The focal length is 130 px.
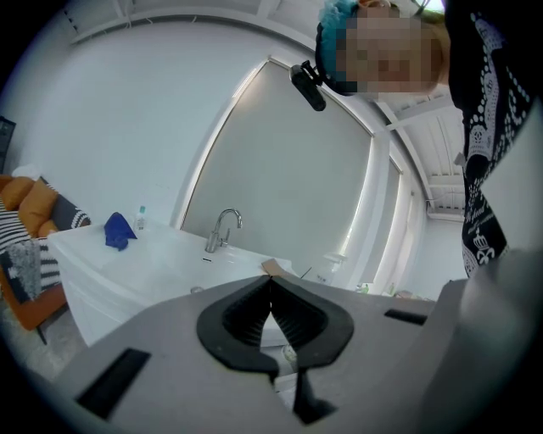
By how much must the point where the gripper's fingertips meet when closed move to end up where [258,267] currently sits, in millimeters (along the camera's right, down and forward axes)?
(-71, 245, 568)

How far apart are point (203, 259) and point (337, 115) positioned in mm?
1810

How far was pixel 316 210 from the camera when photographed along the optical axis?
3.701 feet

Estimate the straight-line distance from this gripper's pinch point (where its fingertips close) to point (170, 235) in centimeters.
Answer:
71.2

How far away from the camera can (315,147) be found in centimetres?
106.5

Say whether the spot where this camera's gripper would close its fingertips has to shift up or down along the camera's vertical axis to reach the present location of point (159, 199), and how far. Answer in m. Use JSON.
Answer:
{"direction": "up", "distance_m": 0.133}

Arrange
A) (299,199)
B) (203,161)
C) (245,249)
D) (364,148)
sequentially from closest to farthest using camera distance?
(203,161) → (245,249) → (299,199) → (364,148)

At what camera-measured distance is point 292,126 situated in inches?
38.48

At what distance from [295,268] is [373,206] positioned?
109.2 cm

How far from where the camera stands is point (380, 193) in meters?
1.221

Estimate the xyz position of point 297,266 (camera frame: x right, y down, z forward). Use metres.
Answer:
(0.254, 0.487, 1.116)

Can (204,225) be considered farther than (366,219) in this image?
No

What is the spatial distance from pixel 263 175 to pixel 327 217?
28.42 inches

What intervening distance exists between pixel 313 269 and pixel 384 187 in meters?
1.320

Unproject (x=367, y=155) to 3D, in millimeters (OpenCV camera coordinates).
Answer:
(1274, -761, 1342)

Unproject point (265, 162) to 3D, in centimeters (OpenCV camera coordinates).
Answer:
(-2.9, -39.4, 93.7)

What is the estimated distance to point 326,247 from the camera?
3.986ft

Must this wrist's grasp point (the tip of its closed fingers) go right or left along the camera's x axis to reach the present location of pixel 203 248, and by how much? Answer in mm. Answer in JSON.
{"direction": "left", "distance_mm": 356}

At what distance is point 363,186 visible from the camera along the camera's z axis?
52.59 inches

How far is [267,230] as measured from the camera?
990 mm

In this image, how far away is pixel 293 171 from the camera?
101.5 centimetres

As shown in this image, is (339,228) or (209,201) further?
(339,228)

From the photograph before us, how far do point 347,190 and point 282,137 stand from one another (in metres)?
0.864

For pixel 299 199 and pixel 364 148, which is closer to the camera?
pixel 299 199

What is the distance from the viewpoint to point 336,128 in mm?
1137

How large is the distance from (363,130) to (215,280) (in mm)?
2184

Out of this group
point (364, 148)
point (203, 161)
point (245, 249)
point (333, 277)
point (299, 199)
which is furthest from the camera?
point (364, 148)
